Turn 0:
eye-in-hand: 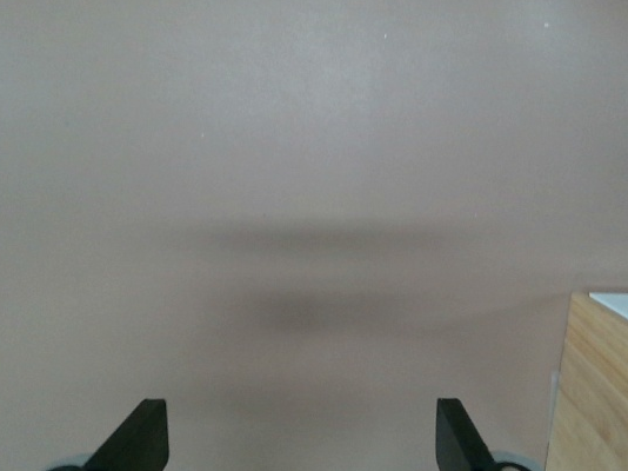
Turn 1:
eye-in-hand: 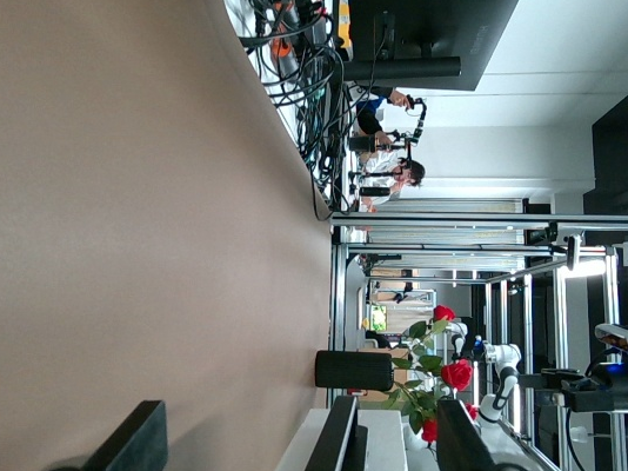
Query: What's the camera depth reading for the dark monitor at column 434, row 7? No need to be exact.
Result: 837 millimeters
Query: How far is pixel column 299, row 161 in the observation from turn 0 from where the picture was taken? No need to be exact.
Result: 500 millimeters
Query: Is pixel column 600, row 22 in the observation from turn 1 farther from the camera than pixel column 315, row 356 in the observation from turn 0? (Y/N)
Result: Y
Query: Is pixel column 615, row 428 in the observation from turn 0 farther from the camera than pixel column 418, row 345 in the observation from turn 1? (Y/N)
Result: N
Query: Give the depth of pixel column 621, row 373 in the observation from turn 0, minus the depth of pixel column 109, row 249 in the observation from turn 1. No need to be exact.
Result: 149 millimeters
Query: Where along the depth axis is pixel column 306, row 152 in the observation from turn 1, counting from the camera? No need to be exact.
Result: 982 millimeters
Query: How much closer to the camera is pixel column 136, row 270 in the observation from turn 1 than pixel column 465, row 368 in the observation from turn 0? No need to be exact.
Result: 223 millimeters
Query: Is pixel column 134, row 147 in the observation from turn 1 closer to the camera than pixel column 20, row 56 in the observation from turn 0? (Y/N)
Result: Y
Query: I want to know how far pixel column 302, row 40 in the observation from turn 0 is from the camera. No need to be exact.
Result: 471 millimeters
